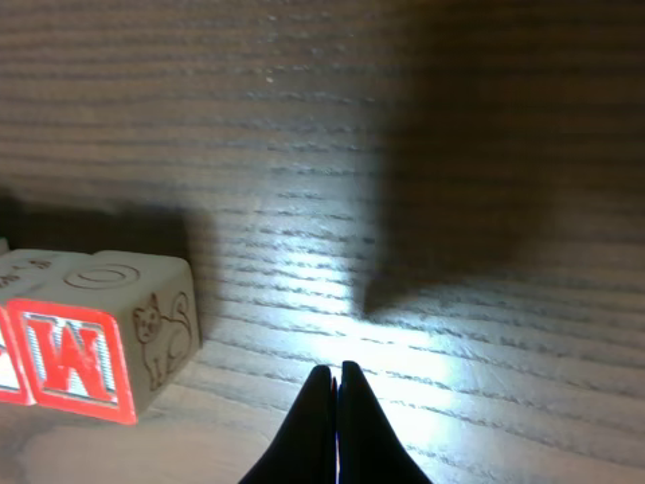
What is the distance between the camera and the point at (260,211)? A rough figure will do.
Looks like 4 inches.
Could you check if the point at (183,277) is closer to the camera than 2 inches? (Y/N)
N
closer one? the point at (597,280) / the point at (380,377)
Closer: the point at (597,280)
Quick sanity check: the point at (407,131) more than 2.1 inches out from the camera? (Y/N)
Y
How far back from the lens is the point at (593,98)? A rough figure will do.
About 3 inches.
Are the camera and the point at (422,159) separated by more than 3 inches? (Y/N)
Y
Measure the point at (380,377) to the point at (422,159), straight line. A rough figure will do.
Best guess: 2 inches.
